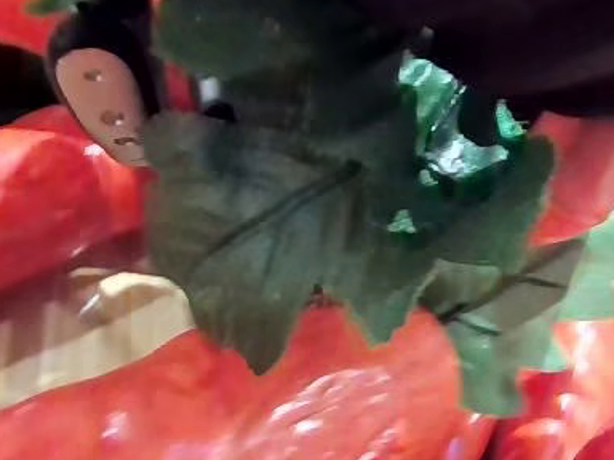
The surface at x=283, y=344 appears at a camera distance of 0.11 m.
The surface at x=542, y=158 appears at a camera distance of 0.09 m.
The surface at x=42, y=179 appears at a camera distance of 0.17 m.
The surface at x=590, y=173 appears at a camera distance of 0.09 m.
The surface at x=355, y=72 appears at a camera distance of 0.08 m.
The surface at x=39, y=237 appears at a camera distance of 0.17 m.
